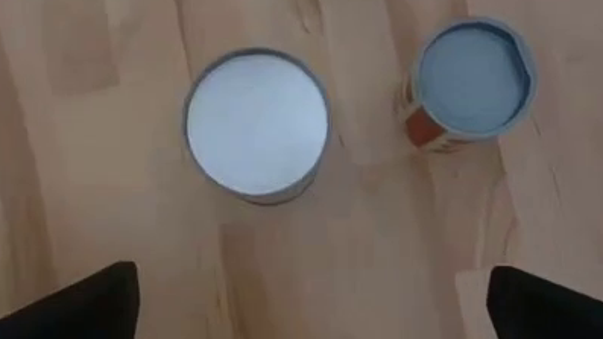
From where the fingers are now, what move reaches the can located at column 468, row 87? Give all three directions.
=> right 91 mm; up 26 mm; forward 175 mm
